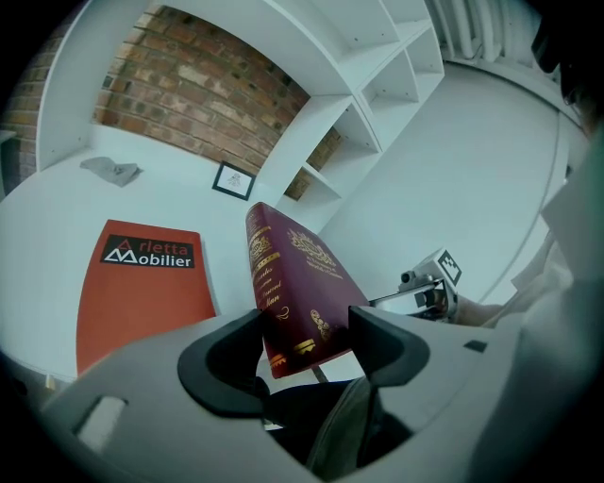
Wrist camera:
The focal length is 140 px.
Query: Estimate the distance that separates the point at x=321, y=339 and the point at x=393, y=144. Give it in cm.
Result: approx. 114.6 cm
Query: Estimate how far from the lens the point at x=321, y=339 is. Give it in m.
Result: approx. 0.094 m
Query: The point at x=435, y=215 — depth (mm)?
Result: approx. 589 mm
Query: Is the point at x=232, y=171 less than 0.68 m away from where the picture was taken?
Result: yes
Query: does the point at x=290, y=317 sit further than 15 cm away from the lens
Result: no
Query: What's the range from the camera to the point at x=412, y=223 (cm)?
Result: approx. 66.6 cm
